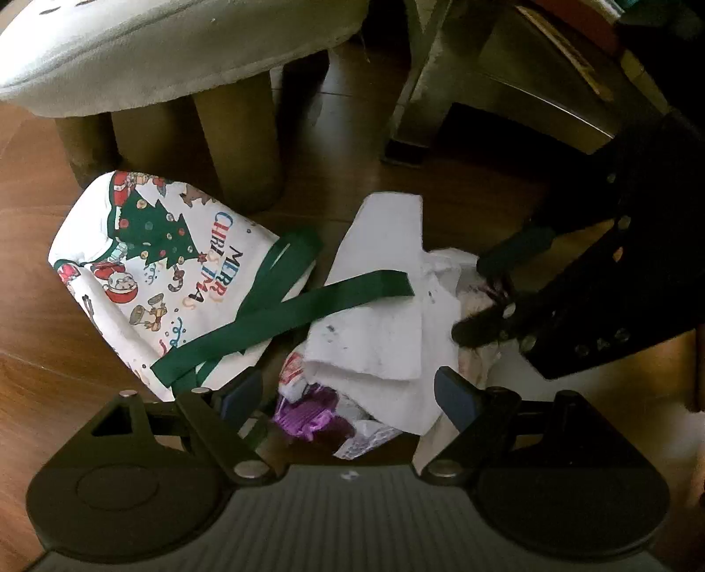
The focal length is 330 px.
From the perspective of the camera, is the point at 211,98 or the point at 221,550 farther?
the point at 211,98

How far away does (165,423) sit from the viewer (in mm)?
80

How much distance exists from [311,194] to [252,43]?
0.426 feet

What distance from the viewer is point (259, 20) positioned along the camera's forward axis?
0.107 metres

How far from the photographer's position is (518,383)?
20.6 cm

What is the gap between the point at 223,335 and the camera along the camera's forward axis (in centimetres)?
17.1

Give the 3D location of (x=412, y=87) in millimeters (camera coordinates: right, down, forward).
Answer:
(45, -144, 196)

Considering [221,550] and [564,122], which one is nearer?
[221,550]

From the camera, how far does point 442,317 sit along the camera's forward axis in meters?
0.180

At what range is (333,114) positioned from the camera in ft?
0.871

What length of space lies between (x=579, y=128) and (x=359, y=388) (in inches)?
9.66

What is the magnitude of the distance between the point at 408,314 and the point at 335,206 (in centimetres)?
10.7

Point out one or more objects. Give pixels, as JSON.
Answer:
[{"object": "wooden floor", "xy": [35, 335]}]

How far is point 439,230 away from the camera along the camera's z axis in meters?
0.243

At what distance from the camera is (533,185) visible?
27.0cm

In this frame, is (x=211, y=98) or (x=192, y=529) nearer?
(x=192, y=529)

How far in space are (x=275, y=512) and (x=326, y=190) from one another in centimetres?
22.5

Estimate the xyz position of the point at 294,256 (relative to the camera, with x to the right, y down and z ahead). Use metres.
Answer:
(-0.031, -0.021, 0.189)
